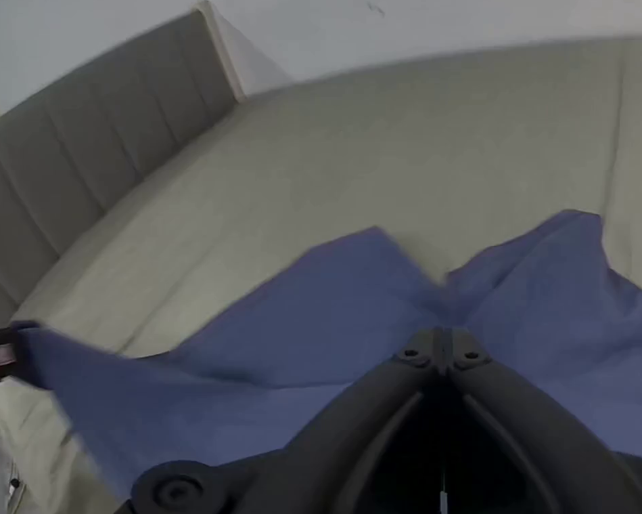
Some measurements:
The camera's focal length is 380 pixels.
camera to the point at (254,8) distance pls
106.2 centimetres.

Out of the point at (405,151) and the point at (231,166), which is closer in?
The point at (405,151).

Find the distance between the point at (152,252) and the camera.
64.4 centimetres.

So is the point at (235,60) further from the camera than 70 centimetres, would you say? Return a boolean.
True

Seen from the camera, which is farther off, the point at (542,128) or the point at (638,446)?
The point at (542,128).

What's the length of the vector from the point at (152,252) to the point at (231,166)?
25.4 centimetres.

